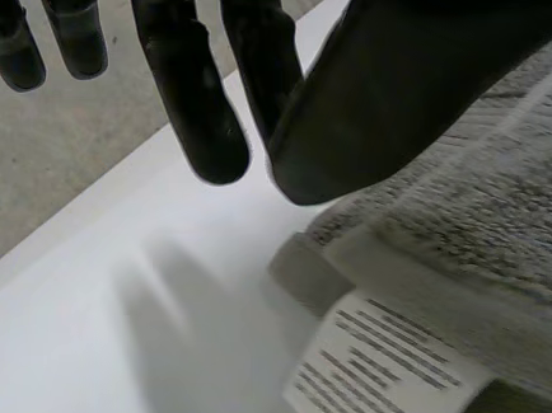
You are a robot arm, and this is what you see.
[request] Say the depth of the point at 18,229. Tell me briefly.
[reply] Close to 49.5 cm.
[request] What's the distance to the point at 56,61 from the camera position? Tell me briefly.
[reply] I'd estimate 47.8 cm.
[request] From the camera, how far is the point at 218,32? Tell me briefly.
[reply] Maybe 54.3 cm.
